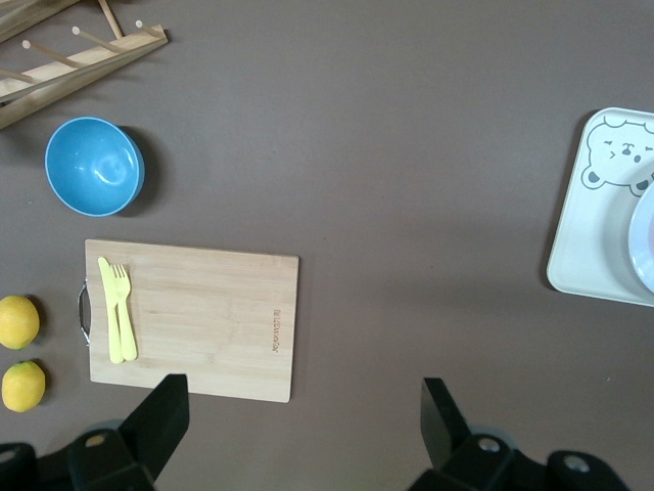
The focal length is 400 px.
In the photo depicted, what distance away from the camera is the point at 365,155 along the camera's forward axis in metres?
0.572

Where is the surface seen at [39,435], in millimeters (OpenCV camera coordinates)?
(-503, 320, 680)

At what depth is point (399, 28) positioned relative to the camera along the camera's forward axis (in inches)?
21.26

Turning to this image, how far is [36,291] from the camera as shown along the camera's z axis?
63.3 centimetres

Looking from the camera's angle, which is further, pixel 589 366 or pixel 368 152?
pixel 589 366

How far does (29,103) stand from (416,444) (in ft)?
2.573

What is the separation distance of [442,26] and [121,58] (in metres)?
0.446

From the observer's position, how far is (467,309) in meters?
0.605

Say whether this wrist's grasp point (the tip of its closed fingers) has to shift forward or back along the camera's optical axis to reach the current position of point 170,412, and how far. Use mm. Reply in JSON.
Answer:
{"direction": "back", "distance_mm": 30}

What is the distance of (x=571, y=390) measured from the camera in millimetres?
619

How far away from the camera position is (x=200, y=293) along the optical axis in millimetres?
607

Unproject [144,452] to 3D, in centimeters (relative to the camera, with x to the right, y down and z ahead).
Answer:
(-5.5, 6.0, 11.6)

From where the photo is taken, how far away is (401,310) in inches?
24.01

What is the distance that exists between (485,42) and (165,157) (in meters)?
0.484

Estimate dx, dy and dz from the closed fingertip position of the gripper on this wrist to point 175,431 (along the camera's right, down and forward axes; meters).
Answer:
(-0.044, 0.002, -0.025)

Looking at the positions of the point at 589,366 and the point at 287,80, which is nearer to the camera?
the point at 287,80

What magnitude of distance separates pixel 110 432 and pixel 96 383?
26.01 inches

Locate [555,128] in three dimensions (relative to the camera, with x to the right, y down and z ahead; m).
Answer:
(0.318, -0.171, 0.554)

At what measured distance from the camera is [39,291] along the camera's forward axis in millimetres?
633

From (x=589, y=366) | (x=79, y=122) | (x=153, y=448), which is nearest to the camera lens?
(x=153, y=448)

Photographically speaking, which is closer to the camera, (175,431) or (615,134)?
(175,431)

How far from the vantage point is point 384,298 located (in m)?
0.608

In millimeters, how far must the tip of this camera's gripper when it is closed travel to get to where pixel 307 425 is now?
537

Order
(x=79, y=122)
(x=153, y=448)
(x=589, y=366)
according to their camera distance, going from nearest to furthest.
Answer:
(x=153, y=448), (x=79, y=122), (x=589, y=366)

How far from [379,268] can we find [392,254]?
29mm

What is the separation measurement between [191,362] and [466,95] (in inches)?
22.69

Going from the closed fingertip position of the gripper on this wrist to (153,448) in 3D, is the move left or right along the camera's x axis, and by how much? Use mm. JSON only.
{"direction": "left", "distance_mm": 44}
